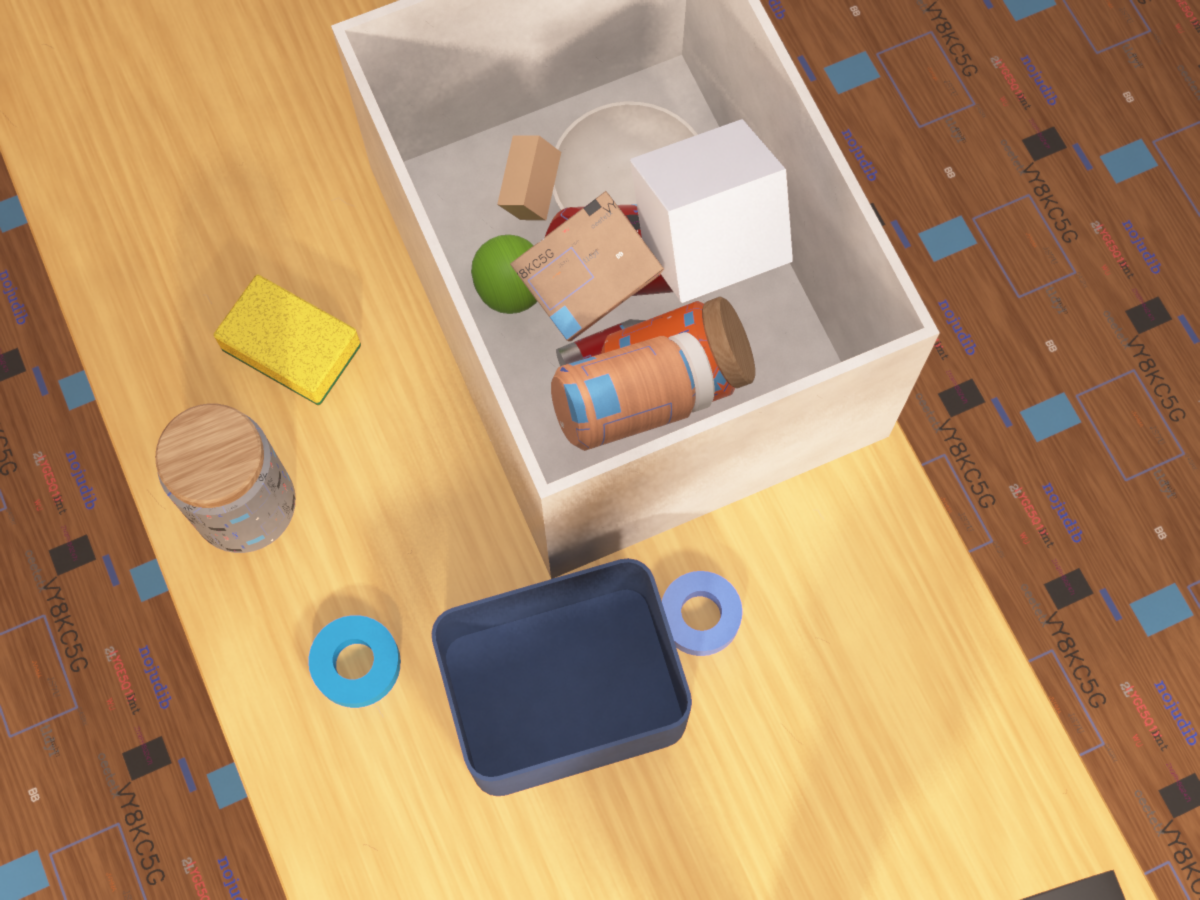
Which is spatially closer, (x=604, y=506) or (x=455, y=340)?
(x=604, y=506)

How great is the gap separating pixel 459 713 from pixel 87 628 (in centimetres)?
115.8

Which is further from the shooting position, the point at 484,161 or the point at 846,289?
the point at 484,161

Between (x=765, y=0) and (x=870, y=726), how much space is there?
158.3 cm

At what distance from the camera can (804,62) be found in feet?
8.371

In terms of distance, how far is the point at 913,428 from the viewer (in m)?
2.362

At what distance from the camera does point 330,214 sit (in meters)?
1.434

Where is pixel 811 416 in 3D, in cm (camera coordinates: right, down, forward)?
(15.4, -2.4, 121.6)

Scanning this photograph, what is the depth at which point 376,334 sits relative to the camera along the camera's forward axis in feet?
4.588

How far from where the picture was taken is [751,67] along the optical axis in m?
1.302

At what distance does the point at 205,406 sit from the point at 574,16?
1.422 feet

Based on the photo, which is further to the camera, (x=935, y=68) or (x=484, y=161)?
(x=935, y=68)

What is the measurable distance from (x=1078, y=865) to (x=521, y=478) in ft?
1.677

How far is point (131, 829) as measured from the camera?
2.189 meters

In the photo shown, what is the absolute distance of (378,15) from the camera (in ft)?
4.076

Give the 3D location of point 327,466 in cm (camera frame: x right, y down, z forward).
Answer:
(-22.2, 1.3, 136.1)

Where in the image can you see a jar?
(631, 390)

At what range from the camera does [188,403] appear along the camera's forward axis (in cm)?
137.9
